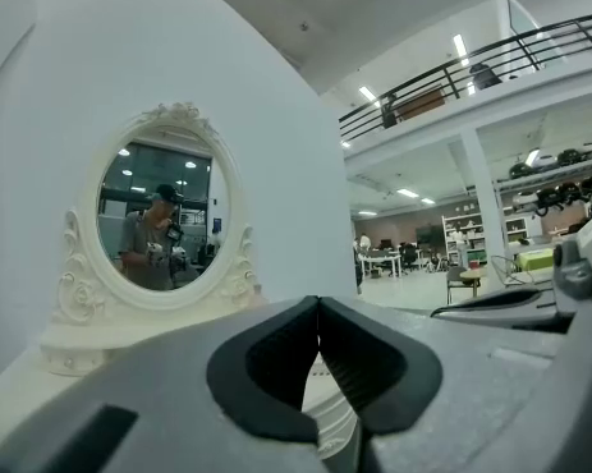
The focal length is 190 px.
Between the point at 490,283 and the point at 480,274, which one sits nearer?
the point at 490,283

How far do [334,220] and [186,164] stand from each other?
82.8 centimetres

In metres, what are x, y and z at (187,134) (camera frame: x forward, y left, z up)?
(0.630, 0.426, 0.370)

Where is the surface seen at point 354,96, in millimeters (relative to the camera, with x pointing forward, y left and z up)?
(4249, -1558, 3808)

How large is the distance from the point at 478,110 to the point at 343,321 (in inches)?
123.13

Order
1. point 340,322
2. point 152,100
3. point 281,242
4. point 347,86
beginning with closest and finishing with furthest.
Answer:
point 340,322 < point 152,100 < point 281,242 < point 347,86

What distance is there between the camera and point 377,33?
2531mm

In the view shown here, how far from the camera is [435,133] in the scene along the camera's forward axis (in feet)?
6.906

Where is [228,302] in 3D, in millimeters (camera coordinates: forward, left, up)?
(684, 243, -239)

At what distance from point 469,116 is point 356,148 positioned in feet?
6.529

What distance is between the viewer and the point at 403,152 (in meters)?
2.638

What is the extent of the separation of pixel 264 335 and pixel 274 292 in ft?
2.568

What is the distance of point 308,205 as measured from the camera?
1005 millimetres

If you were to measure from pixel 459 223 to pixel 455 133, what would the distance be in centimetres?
443.8

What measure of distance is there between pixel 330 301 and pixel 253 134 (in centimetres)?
87.2

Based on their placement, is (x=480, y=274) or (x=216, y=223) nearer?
(x=216, y=223)

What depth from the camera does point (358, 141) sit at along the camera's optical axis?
3191mm

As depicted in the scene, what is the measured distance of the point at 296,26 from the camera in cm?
264.4

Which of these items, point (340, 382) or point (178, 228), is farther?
point (178, 228)

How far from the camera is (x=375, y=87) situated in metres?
3.834

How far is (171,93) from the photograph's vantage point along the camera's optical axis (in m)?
0.545

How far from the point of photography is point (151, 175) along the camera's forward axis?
56.7cm

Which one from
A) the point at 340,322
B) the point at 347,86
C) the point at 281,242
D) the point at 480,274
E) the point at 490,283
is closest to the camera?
the point at 340,322
